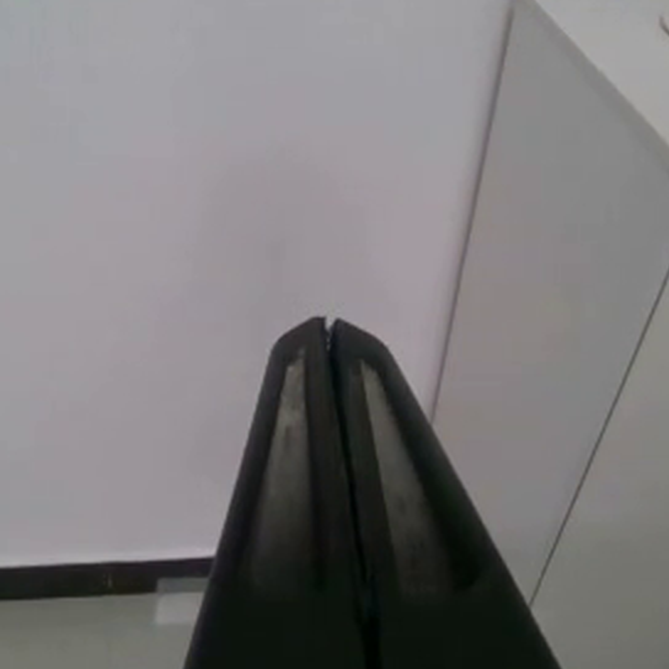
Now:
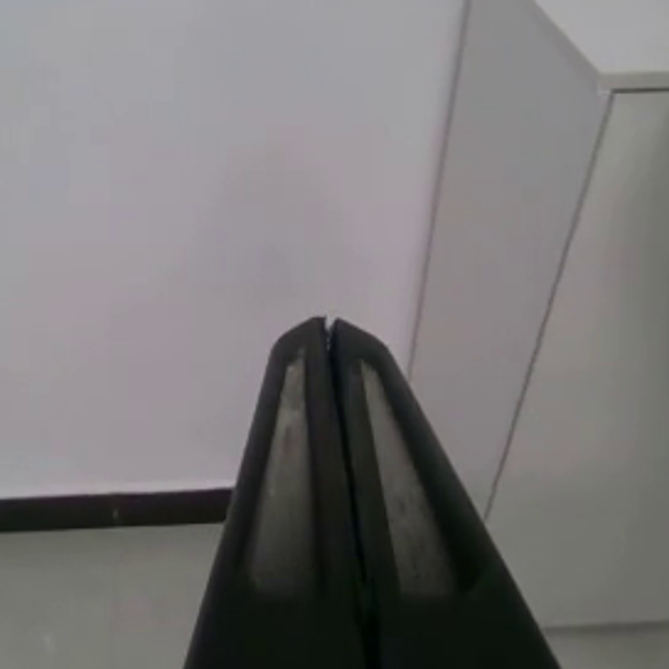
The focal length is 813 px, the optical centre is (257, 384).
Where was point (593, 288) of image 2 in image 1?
[661, 401]
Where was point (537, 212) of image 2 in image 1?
[593, 309]
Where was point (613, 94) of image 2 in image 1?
out of view
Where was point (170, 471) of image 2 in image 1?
[167, 538]
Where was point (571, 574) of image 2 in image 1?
out of view
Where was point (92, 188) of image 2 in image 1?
[77, 250]
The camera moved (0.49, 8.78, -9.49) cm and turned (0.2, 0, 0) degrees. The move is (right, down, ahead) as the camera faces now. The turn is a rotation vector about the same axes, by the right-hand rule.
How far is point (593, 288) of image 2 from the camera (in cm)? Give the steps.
Match in image 1: (661, 401)
Lens distortion: small
Corrected for the turn = (661, 401) rotated by (-0.2, 0, 0) degrees = (661, 404)
Disparity in y = 404 − 288 = 116 px
Pixels from centre = 404 − 384 = 20 px
Depth = (focal length × move down − pixels from centre × move ahead) / disparity = (813 × 8.78 − 20 × (-9.49)) / 116 = (7138.14 − (-189.8)) / 116 = 7327.94 / 116 = 63.2 cm
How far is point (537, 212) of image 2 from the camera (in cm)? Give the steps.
Match in image 1: (593, 309)
Lens distortion: small
Corrected for the turn = (593, 309) rotated by (-0.2, 0, 0) degrees = (593, 312)
Disparity in y = 312 − 212 = 100 px
Pixels from centre = 312 − 384 = -72 px
Depth = (focal length × move down − pixels from centre × move ahead) / disparity = (813 × 8.78 − (-72) × (-9.49)) / 100 = (7138.14 − 683.28) / 100 = 6454.86 / 100 = 64.5 cm
